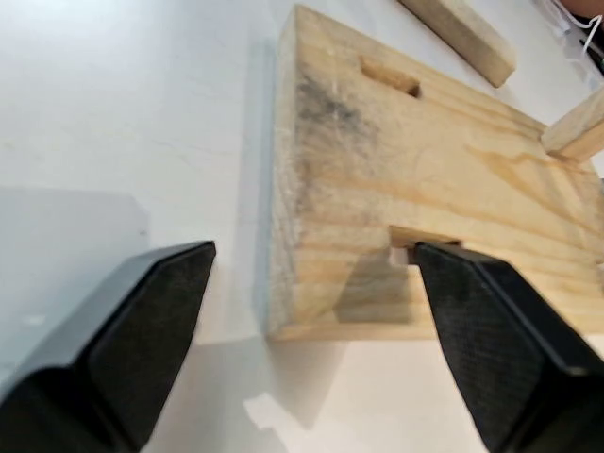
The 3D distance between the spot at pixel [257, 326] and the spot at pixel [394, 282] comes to five centimetres.
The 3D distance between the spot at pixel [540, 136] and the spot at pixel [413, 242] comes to fourteen centimetres.
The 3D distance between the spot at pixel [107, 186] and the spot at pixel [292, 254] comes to seven centimetres.
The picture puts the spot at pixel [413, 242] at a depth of eleven centimetres.
